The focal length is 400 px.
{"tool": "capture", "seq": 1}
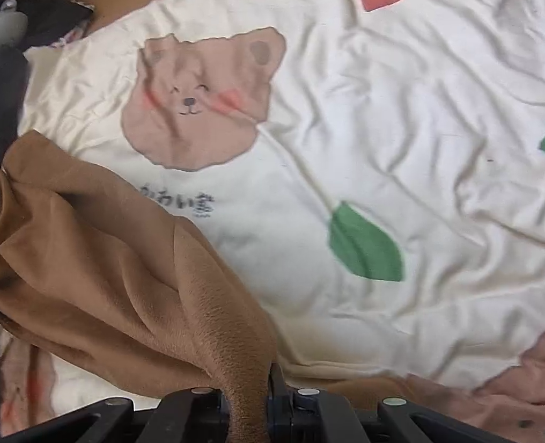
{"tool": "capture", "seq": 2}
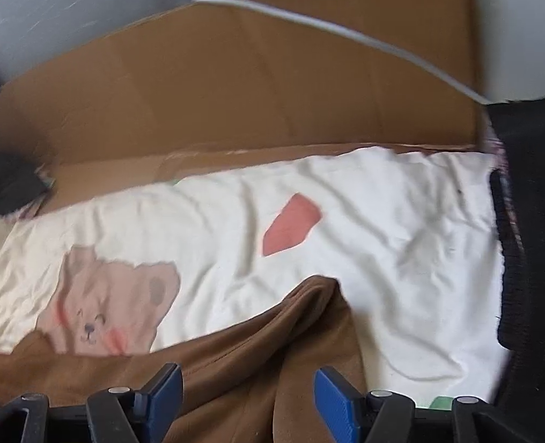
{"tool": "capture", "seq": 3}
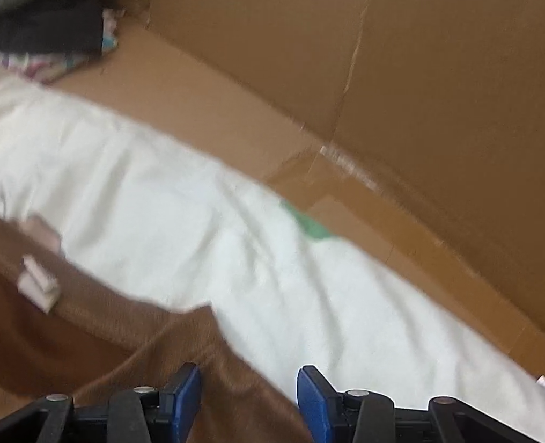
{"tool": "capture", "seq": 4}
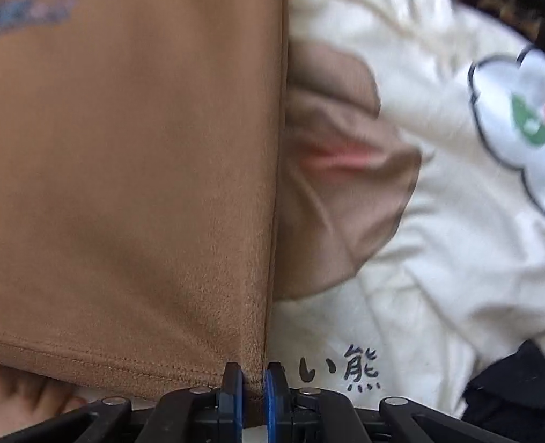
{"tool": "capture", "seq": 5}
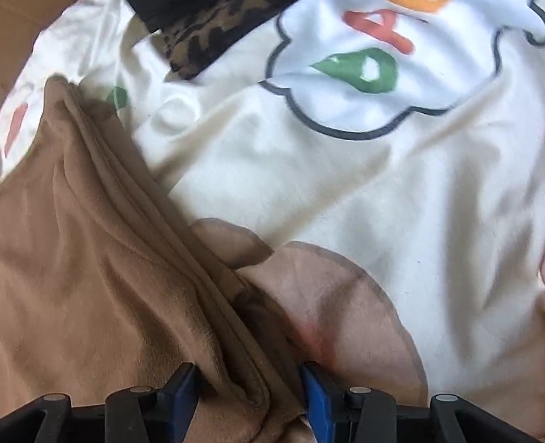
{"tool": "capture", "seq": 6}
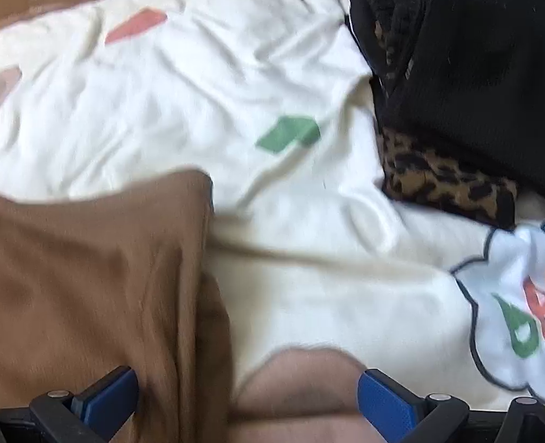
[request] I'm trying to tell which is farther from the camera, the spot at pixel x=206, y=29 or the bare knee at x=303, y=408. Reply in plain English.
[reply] Farther: the spot at pixel x=206, y=29
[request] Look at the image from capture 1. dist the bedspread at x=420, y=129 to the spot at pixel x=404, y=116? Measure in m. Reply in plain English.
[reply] I get 0.019m.
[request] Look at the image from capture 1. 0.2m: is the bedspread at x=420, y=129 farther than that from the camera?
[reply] yes
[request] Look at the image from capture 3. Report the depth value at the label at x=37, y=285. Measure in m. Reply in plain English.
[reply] Approximately 0.177m.
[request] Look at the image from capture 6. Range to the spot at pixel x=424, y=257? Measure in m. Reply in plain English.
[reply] 0.217m.
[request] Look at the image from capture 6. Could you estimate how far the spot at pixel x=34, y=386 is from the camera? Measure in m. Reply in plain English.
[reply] The depth is 0.155m.
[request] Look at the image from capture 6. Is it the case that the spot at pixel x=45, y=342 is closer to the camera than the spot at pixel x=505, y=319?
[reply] yes
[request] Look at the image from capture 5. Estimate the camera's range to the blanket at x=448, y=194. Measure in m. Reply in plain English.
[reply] The camera is 0.136m from the blanket at x=448, y=194.
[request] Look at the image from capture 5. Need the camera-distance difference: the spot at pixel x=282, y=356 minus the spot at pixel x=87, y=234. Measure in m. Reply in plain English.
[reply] Approximately -0.066m.
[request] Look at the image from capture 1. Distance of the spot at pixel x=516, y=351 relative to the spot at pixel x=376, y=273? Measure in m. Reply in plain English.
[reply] My estimate is 0.127m.
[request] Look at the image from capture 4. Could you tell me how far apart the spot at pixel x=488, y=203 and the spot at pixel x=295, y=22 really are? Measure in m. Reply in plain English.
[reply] Roughly 0.166m.
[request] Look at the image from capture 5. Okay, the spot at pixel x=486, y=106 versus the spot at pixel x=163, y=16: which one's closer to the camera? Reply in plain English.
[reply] The closer one is the spot at pixel x=486, y=106.
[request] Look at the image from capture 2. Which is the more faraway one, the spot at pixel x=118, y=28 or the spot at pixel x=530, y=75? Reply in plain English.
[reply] The farther one is the spot at pixel x=118, y=28.
